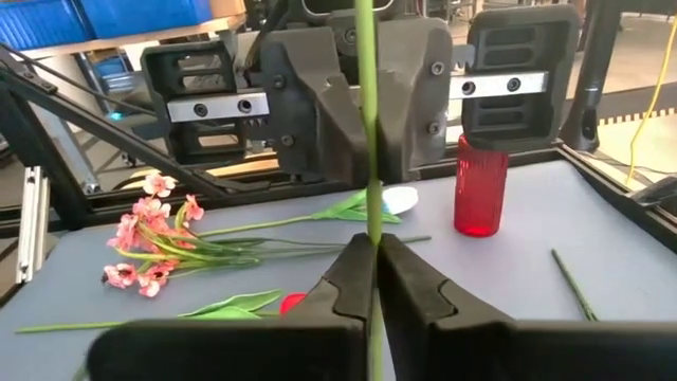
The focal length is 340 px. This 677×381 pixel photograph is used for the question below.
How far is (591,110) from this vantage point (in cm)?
216.1

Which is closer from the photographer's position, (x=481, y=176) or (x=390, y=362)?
(x=390, y=362)

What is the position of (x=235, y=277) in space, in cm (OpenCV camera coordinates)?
(-12.2, 9.4, 38.1)

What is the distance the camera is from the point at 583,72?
2087 mm

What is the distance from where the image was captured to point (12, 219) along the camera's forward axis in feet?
1.770

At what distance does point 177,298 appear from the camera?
36.6 cm

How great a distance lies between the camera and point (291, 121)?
139mm

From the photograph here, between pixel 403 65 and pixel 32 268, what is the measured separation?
1.781ft

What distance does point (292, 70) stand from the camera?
0.422 ft

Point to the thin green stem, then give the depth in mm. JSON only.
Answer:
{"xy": [367, 106], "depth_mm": 95}

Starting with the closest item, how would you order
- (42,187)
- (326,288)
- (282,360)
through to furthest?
(282,360)
(326,288)
(42,187)

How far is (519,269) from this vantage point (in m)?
0.340

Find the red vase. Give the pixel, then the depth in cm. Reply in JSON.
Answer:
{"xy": [481, 184], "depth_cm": 35.4}

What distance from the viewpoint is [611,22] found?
192.4cm

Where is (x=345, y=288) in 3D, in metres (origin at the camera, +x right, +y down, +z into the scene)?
(0.000, 0.019, 0.069)

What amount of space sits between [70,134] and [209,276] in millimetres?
2493

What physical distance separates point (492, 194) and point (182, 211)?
1.214 ft

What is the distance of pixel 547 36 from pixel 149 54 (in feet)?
0.559

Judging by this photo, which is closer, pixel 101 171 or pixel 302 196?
pixel 302 196
